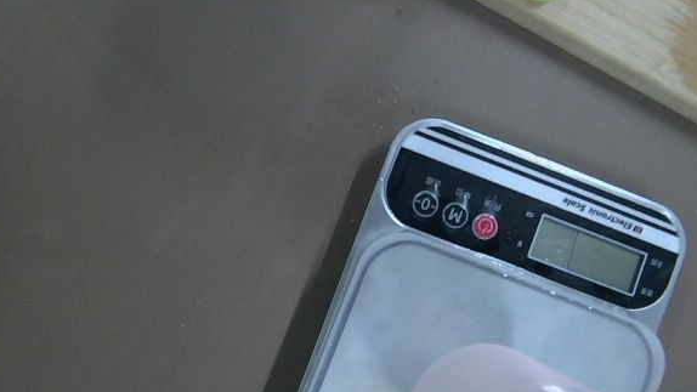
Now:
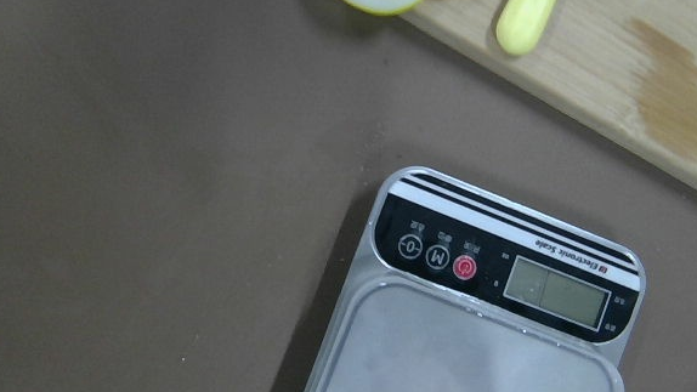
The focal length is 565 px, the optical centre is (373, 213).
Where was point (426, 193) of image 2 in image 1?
[442, 147]
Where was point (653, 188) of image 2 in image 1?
[692, 147]
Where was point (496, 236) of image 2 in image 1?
[519, 193]
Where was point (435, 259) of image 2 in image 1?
[452, 217]
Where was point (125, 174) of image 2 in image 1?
[128, 129]
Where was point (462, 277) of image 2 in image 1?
[482, 237]
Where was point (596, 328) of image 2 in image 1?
[631, 293]
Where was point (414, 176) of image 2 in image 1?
[429, 129]
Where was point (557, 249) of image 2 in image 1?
[587, 207]
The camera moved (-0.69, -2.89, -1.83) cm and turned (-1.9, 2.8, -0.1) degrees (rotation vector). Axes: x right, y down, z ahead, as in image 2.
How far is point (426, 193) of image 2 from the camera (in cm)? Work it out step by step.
In image 1: (442, 147)
Lens distortion: small
Corrected for the turn = (442, 147) rotated by (1.9, -2.8, 0.1) degrees = (414, 128)
Parallax in y = 128 - 193 = -65 px
Pixels from centre = 128 - 213 = -85 px
Depth = (focal length × move down - pixels from centre × move ahead) / parallax = (565 × (-2.89) - (-85) × (-1.83)) / (-65) = (-1632.85 - 155.55) / (-65) = -1788.4 / (-65) = 27.5 cm
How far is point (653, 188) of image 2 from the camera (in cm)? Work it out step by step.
In image 1: (692, 147)
Lens distortion: small
Corrected for the turn = (692, 147) rotated by (1.9, -2.8, 0.1) degrees = (658, 130)
Parallax in y = 130 - 188 = -58 px
Pixels from centre = 130 - 213 = -83 px
Depth = (focal length × move down - pixels from centre × move ahead) / parallax = (565 × (-2.89) - (-83) × (-1.83)) / (-58) = (-1632.85 - 151.89) / (-58) = -1784.74 / (-58) = 30.8 cm
